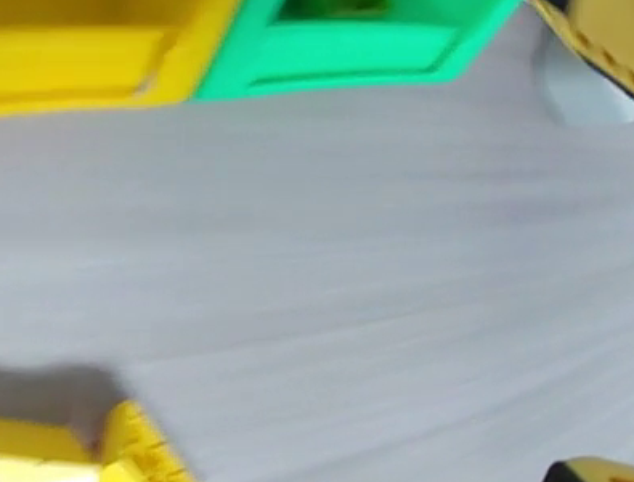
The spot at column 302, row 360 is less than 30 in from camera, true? Yes.
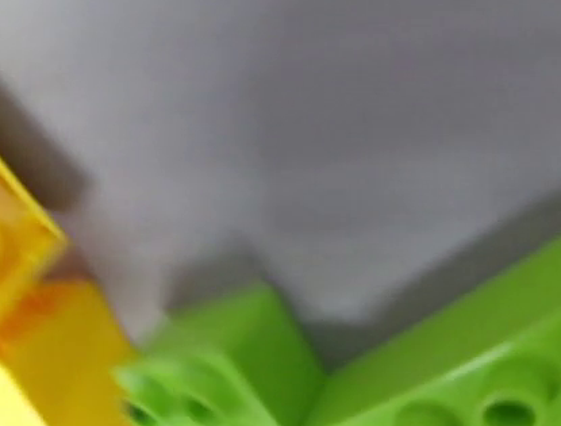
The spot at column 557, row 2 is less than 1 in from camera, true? No.
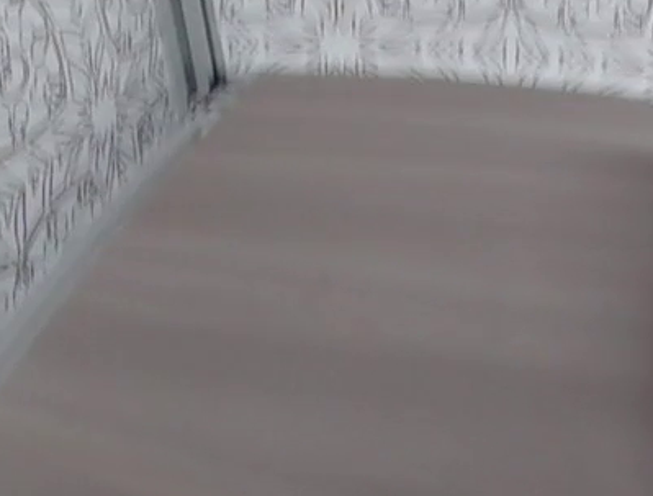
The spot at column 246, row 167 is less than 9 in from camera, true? No.
